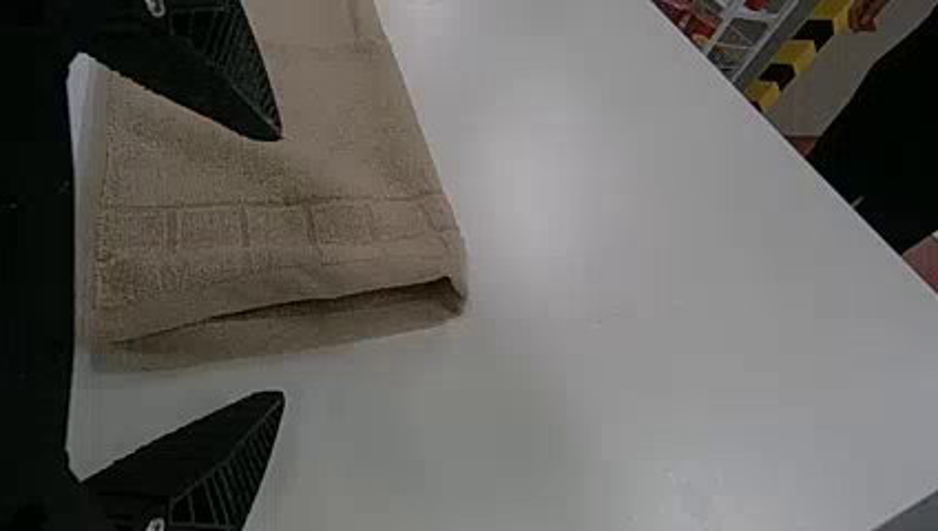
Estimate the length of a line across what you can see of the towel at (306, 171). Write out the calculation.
True size ≈ 16.6 cm
Endpoints: (98, 200), (430, 155)
Size in pixels = √((430 − 98)² + (200 − 155)²) = 335 px
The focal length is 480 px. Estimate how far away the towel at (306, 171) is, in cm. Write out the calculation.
Distance from the camera = focal length × true size / size in pixels = 480 × 16.6 / 335 = 23.8 cm
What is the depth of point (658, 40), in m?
0.53
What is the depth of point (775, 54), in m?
2.03
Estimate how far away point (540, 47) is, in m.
0.44
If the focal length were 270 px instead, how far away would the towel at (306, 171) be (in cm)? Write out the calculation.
Distance from the camera = focal length × true size / size in pixels = 270 × 16.6 / 335 = 13.4 cm
